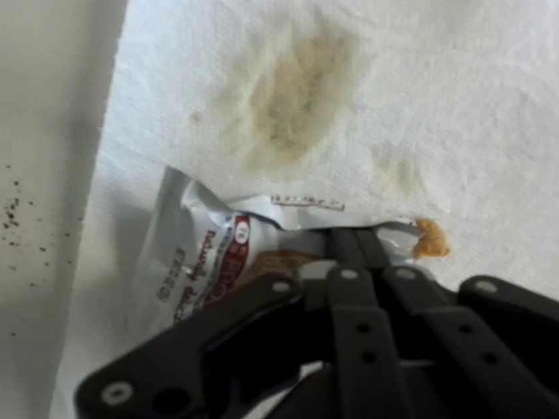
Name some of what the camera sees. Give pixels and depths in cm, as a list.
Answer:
- white paper towel [493, 167]: 17.0 cm
- small orange crumb [430, 239]: 17.1 cm
- tan stain [301, 96]: 15.5 cm

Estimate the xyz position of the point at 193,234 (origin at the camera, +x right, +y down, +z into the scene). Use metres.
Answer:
(-0.028, 0.008, 0.154)

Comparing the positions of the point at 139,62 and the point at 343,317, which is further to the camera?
the point at 139,62

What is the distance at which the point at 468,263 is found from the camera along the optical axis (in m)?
0.178

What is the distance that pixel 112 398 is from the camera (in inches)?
3.31

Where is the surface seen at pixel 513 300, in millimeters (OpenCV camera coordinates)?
(55, 22, 117)

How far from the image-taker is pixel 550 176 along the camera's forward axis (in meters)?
0.174

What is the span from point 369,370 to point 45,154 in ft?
0.399

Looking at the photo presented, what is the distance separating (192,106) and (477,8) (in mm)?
94

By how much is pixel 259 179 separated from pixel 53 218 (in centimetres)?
7.0

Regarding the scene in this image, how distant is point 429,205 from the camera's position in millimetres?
170

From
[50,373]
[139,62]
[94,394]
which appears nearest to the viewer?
[94,394]

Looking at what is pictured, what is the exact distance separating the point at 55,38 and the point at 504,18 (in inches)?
5.45

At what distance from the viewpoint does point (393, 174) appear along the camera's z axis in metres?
0.164

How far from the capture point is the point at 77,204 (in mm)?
158

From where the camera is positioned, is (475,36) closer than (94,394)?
No

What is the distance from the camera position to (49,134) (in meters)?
0.151

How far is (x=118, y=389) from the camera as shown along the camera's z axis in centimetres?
8.6
